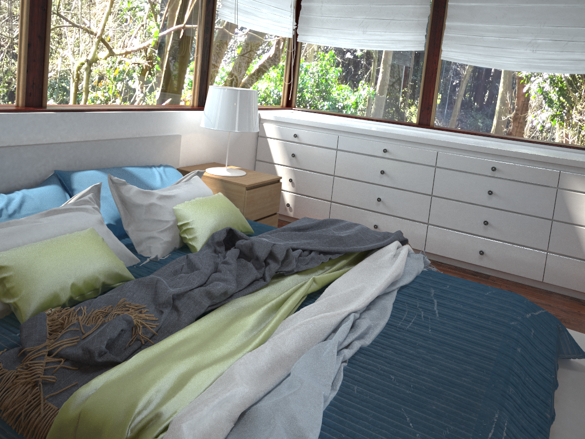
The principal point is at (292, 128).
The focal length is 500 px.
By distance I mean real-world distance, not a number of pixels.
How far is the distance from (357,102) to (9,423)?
12.2 feet

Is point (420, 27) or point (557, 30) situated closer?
point (557, 30)

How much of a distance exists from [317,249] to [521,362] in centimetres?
92

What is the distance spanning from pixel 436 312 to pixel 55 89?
2242mm

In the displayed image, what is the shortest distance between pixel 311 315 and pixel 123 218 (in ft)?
3.58

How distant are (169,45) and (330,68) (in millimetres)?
1760

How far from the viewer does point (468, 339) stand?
1.88 m

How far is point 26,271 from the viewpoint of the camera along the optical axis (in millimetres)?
1731

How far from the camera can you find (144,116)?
124 inches

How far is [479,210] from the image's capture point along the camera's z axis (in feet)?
11.3

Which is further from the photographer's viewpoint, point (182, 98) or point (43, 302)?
point (182, 98)

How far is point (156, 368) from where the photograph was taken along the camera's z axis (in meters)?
1.34

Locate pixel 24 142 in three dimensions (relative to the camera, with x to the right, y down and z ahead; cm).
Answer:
(-133, 7, 248)

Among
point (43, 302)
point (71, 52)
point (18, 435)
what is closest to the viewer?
point (18, 435)

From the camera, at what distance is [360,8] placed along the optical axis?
448 cm

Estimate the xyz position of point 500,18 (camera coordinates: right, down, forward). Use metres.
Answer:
(1.63, -0.87, 3.91)

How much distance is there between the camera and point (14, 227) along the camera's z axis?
1960mm

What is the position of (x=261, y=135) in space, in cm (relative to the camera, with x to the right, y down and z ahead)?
(-26, 6, 429)

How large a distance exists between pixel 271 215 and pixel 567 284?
1.96 m

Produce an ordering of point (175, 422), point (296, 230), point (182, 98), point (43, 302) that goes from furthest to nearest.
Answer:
point (182, 98), point (296, 230), point (43, 302), point (175, 422)

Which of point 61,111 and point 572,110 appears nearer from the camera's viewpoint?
point 61,111

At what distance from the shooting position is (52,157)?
102 inches

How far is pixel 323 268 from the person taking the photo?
2.28 m
